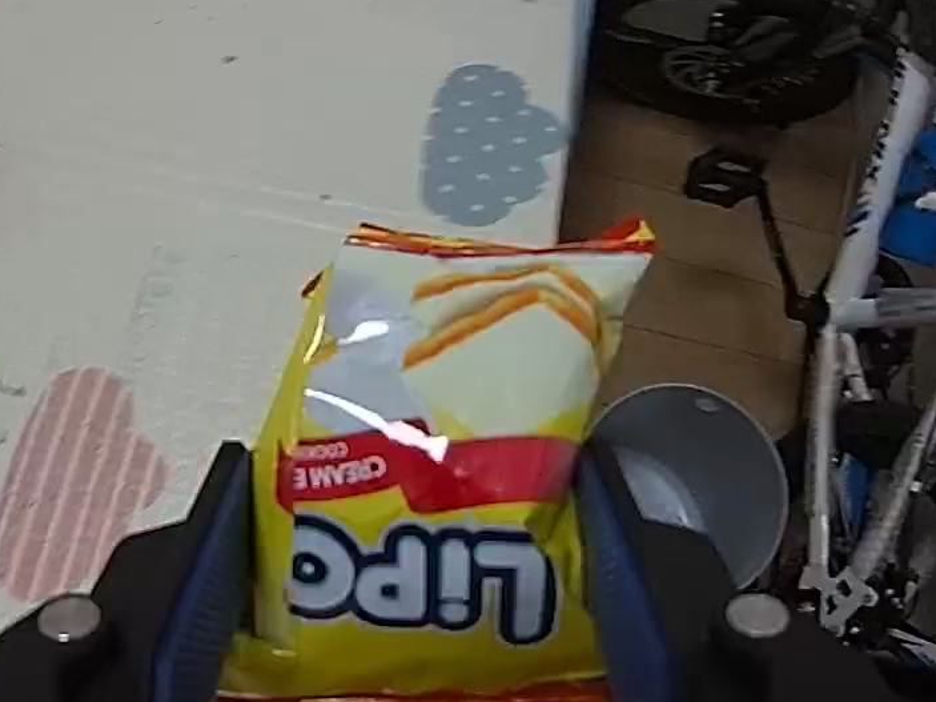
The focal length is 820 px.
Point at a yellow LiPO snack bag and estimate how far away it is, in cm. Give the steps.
Pixel: (452, 357)
Endpoints: (253, 464), (573, 493)
Apparent size = √((573 - 253)² + (493 - 464)²) = 321 px
True size ≈ 4.2 cm
Depth = focal length × true size / apparent size = 820 × 4.2 / 321 = 10.7 cm
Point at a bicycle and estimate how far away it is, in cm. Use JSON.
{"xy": [879, 188], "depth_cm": 79.5}
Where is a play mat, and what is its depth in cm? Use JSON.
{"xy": [171, 61], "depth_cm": 66.2}
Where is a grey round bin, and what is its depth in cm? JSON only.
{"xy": [702, 460], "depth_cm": 86.0}
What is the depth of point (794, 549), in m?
0.774
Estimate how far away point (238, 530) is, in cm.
10.1
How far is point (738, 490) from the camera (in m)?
0.815
